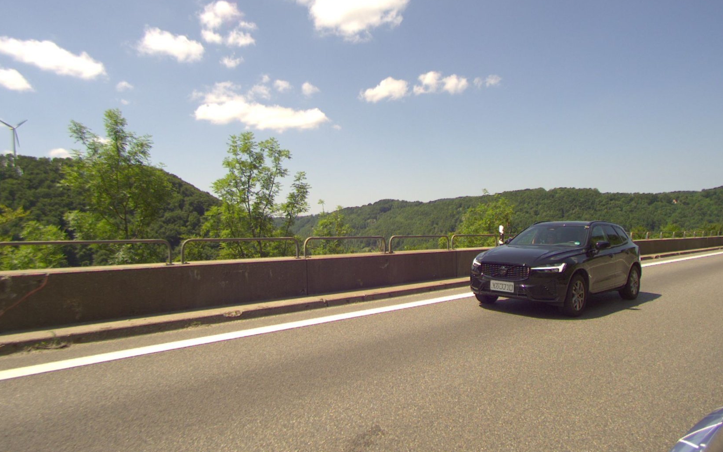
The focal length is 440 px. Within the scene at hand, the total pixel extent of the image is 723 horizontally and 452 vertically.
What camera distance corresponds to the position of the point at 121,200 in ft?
42.5

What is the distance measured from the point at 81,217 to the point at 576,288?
13109 millimetres

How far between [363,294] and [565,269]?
3637 mm

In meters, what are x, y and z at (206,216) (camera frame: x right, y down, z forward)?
(-5.42, -0.31, 15.03)

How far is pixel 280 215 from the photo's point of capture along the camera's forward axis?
16148 millimetres

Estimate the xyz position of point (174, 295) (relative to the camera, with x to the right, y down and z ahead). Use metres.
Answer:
(-2.98, 1.06, 6.81)

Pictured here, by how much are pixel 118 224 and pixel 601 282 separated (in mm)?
13361

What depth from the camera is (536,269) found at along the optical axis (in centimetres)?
746

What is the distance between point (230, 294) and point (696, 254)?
83.8 feet

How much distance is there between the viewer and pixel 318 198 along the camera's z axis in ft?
68.3

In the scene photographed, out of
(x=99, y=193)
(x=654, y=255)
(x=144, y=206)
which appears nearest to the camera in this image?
(x=99, y=193)

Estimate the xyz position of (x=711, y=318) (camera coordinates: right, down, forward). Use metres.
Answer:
(5.69, 1.45, 7.36)

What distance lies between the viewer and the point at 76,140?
12395mm

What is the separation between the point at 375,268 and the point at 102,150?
8.77 meters

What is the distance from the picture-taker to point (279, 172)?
15574 mm

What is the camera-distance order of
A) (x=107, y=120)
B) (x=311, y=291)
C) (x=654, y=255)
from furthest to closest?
(x=654, y=255), (x=107, y=120), (x=311, y=291)

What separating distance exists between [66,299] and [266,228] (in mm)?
8973

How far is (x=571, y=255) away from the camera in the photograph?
7.54 meters

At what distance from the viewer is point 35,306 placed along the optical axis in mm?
5568

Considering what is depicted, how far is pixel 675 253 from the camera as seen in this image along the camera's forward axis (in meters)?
24.0

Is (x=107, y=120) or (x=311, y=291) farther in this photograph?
(x=107, y=120)

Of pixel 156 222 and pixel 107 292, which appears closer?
pixel 107 292

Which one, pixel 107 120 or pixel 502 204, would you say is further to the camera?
pixel 502 204
